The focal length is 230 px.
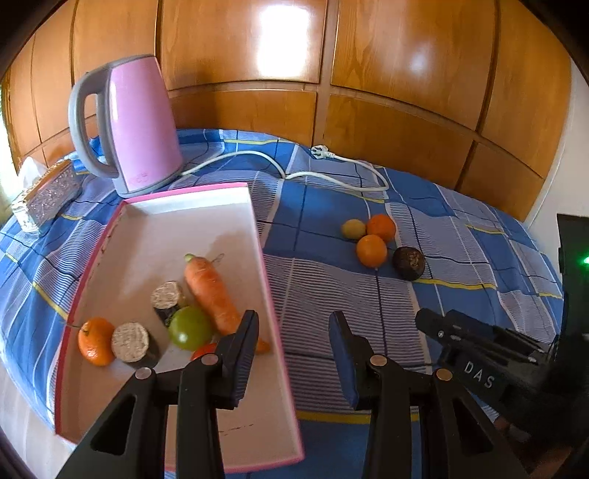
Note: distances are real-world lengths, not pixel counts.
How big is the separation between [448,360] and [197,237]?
9.99 inches

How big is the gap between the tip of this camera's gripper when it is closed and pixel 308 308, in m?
0.067

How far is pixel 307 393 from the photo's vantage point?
14.0cm

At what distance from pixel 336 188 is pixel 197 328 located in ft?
0.910

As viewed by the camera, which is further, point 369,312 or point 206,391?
point 369,312

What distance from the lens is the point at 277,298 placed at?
0.650ft

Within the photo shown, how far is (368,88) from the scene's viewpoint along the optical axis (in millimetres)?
339

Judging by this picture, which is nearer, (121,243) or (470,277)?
(121,243)

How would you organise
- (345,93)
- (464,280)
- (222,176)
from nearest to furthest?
(464,280), (222,176), (345,93)

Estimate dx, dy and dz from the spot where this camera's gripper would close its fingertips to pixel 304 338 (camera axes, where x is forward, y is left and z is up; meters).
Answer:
(0.041, -0.010, -0.031)

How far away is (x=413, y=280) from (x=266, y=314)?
0.165m

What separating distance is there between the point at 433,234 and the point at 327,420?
0.955ft

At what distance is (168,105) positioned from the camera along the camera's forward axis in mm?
266

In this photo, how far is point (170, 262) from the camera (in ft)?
0.690

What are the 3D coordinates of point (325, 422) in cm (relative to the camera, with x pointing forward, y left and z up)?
(12.4, -2.3, -11.4)

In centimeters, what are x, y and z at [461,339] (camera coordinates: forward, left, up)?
(9.8, -9.9, -4.8)

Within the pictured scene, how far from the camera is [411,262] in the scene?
0.224 metres

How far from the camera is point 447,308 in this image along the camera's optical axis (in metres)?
0.203

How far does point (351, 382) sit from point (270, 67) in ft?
1.636

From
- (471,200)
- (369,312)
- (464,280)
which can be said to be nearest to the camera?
(369,312)

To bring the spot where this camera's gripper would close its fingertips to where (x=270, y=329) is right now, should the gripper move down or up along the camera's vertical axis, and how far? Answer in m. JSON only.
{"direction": "down", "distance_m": 0.019}

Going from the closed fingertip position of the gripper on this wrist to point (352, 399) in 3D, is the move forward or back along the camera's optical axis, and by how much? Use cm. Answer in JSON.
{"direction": "back", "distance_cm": 6.6}

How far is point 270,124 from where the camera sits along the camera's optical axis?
42.1cm

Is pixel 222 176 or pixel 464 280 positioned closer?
pixel 464 280

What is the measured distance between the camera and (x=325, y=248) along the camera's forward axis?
0.251 metres

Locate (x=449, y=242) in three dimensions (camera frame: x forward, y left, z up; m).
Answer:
(0.285, -0.241, 0.022)

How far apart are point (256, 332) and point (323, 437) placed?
94mm
